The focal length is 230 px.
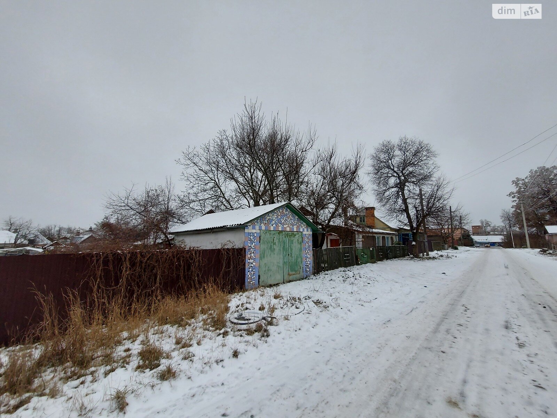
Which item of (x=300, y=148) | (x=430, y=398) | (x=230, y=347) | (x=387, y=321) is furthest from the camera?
(x=300, y=148)

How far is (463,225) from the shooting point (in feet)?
180

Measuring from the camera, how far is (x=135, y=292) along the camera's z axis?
6090 mm

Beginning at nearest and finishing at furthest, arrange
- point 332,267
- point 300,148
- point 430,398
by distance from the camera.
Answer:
point 430,398 → point 332,267 → point 300,148

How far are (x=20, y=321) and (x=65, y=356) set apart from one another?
221 cm

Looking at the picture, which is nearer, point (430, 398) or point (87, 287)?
point (430, 398)

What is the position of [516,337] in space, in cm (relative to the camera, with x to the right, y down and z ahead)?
(446, 241, 432)

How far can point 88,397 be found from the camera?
281 centimetres

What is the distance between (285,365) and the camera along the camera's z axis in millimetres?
3523

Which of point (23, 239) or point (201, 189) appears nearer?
point (201, 189)

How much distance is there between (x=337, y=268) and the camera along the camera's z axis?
14586 millimetres

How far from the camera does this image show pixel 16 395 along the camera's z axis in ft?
9.14

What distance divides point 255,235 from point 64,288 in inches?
230

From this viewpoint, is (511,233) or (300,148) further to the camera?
(511,233)

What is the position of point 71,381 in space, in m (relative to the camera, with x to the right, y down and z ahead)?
(-2.80, 2.35, 3.12)

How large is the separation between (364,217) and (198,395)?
806 inches

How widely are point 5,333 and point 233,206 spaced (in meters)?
14.8

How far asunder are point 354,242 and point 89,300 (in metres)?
22.1

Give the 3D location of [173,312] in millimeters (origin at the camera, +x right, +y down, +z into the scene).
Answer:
(-2491, 2466, 5480)

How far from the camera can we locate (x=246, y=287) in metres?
8.98

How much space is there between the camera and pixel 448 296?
756 cm

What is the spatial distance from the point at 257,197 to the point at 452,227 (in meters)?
42.3

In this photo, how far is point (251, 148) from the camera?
17266 mm
